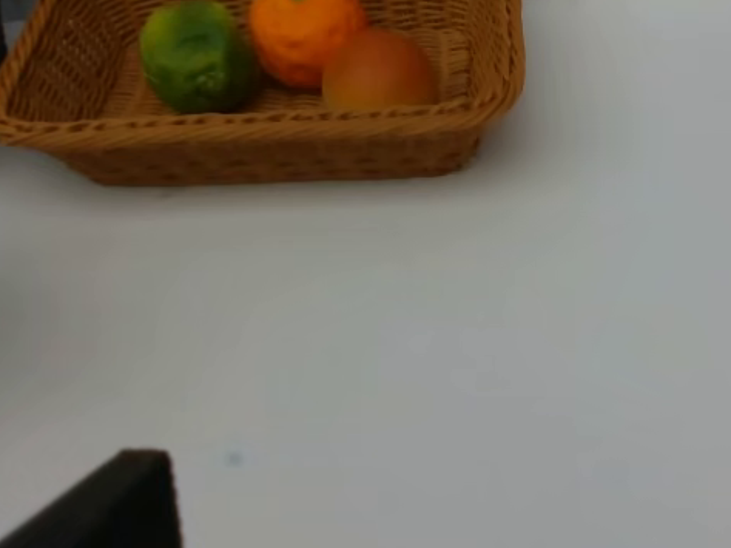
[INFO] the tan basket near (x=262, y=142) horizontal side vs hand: left
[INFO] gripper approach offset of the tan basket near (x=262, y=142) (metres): 0.38
